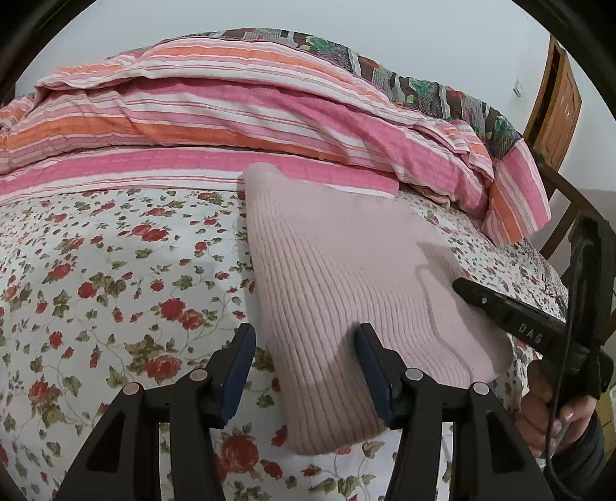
pixel 488,214 vs pixel 313,315, which is further away
Answer in JSON.
Answer:
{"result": "pixel 488,214"}
Quick one: pixel 198,214 or pixel 291,463, which is farther out from the camera? Answer in JSON.
Answer:
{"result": "pixel 198,214"}
Let me know how far beyond pixel 258,447 pixel 343,164 sits along the viewing direction. (in centimeters) Answer in JSON.
Answer:
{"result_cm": 32.5}
What depth would a depth sensor at the camera report for pixel 477,144? (in centimeters) Answer in JSON.
Answer:
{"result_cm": 45.5}
